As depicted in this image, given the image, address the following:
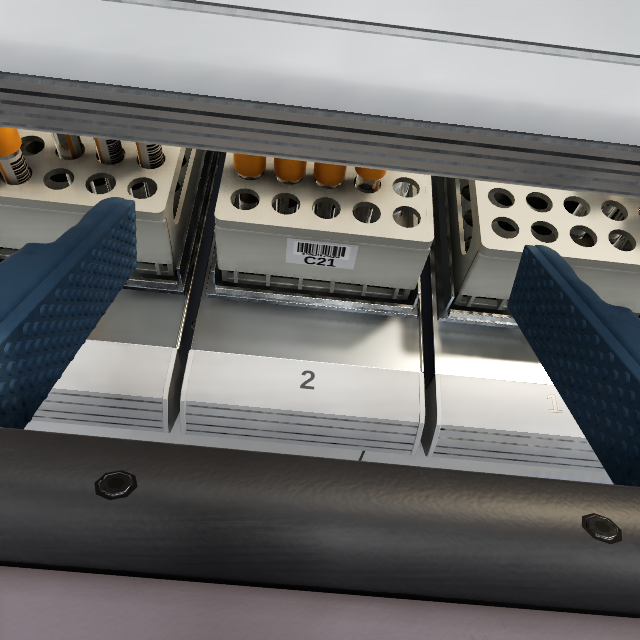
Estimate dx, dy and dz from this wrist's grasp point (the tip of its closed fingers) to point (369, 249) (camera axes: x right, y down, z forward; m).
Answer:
(0.022, -0.014, 0.102)

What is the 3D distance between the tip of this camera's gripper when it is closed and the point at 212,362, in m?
0.138

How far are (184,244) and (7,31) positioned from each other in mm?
221

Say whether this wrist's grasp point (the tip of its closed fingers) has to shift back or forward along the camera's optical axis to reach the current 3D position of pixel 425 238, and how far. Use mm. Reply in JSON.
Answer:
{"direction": "forward", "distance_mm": 95}

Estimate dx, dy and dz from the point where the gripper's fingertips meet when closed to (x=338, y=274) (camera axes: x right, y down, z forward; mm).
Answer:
(7, -3, 121)

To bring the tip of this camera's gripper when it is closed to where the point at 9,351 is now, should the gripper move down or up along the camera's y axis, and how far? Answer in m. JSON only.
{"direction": "down", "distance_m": 0.028}

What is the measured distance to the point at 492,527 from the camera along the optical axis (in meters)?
0.072

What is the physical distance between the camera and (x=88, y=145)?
0.315 m

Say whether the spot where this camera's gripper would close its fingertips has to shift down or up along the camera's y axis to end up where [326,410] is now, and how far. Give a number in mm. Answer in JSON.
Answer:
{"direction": "down", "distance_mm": 69}

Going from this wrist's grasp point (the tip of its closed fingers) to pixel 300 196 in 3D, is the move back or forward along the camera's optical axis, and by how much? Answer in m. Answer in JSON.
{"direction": "forward", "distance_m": 0.103}

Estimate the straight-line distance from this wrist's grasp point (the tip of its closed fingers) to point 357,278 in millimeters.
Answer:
124

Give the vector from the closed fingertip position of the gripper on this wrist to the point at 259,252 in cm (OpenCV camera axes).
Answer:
(-3.4, -1.3, 10.9)

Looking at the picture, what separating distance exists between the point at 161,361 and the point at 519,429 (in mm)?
191

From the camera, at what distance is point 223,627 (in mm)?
56

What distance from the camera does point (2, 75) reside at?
0.126 meters

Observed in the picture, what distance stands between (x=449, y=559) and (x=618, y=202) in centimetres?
31.3

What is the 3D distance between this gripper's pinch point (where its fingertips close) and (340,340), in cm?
13.6

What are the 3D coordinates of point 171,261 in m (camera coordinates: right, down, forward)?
(-0.080, -0.031, 0.328)

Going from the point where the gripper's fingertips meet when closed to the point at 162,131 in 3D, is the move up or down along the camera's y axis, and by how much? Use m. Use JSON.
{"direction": "up", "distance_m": 0.023}

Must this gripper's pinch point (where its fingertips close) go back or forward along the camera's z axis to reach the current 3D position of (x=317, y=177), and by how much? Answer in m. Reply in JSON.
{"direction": "forward", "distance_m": 0.103}
